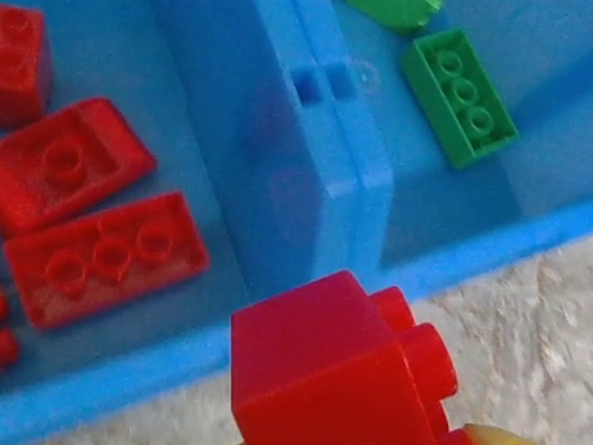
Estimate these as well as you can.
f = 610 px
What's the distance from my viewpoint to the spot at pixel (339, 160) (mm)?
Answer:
I'd estimate 166mm.
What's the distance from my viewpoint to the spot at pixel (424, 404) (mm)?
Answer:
I'd estimate 73mm.
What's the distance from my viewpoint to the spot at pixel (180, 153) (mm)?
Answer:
I'd estimate 271mm.
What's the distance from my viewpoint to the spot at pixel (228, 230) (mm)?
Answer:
I'd estimate 265mm.
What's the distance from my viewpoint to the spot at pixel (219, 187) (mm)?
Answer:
I'd estimate 261mm.
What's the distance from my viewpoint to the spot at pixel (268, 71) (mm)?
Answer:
I'd estimate 179mm.
